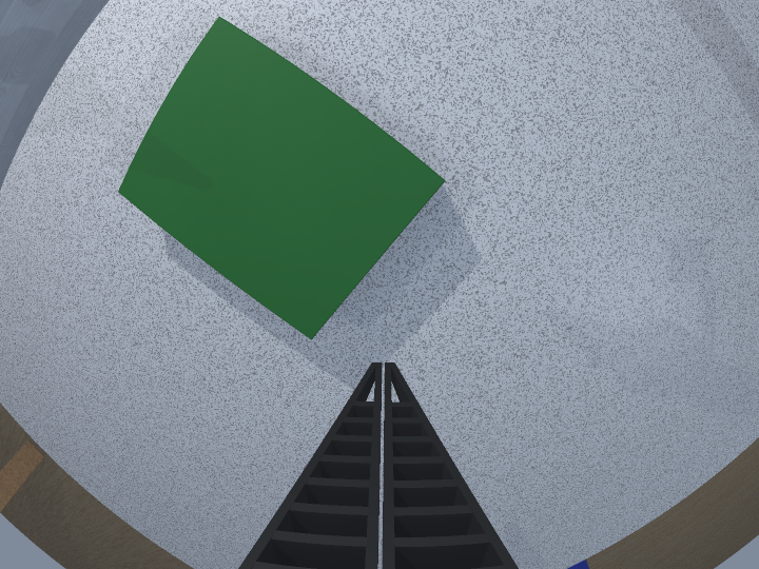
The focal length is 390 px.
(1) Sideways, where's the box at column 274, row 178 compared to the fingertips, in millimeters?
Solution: Left by 69 mm.
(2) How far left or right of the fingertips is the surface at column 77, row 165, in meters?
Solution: Left by 0.285 m.
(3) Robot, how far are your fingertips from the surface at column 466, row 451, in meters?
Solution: 0.284 m.
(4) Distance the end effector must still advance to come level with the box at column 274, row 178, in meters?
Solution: 0.115 m.
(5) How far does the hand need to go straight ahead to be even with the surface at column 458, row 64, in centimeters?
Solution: 16.5 cm.
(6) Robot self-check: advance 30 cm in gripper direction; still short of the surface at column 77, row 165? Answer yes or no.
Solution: No.
